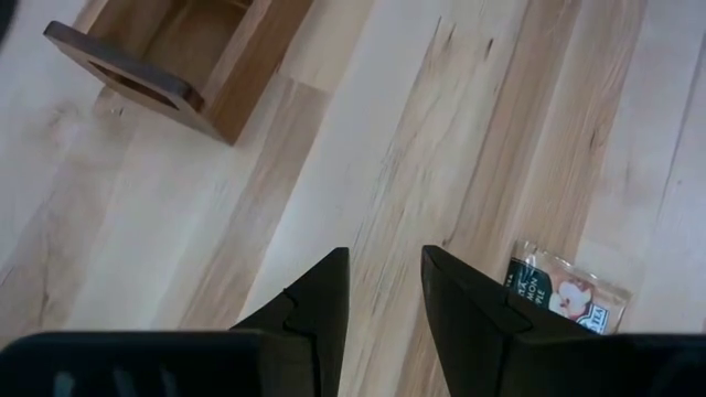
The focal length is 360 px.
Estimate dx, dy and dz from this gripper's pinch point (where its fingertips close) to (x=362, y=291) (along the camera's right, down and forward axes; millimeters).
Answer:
(-6, 33, 97)

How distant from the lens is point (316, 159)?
216mm

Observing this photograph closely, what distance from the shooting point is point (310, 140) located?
0.715 ft

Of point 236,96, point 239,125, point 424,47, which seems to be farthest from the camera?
point 424,47

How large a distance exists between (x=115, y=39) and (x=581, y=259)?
0.29 metres

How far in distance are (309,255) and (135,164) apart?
11.6cm

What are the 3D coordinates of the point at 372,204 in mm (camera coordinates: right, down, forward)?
(10, 1, 215)

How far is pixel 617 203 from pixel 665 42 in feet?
0.40

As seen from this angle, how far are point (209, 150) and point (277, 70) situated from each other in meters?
0.07

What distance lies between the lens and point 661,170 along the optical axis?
0.752ft

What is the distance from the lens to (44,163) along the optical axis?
0.21 metres

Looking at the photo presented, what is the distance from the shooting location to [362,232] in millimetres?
212

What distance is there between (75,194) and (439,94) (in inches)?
8.90

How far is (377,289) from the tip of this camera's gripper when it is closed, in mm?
103

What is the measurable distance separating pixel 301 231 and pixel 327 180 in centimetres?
3.4

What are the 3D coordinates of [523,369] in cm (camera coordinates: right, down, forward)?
(2.5, 2.5, 5.4)

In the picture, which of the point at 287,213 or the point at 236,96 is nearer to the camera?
the point at 236,96

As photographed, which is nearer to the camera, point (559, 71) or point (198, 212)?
point (198, 212)

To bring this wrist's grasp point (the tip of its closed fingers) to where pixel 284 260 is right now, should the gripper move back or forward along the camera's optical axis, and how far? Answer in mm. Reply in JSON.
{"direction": "forward", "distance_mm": 97}

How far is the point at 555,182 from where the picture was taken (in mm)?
224

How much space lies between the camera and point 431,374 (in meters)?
0.20

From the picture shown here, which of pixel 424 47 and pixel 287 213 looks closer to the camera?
pixel 287 213

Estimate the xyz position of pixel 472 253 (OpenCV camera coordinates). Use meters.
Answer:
(0.070, 0.031, 0.214)

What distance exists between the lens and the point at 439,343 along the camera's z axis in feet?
0.29

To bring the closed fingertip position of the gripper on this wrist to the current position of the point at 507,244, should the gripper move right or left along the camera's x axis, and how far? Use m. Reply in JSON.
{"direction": "right", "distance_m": 0.083}

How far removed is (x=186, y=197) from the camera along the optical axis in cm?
20.8

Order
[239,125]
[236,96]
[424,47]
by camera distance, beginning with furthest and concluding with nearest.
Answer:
[424,47] > [239,125] > [236,96]
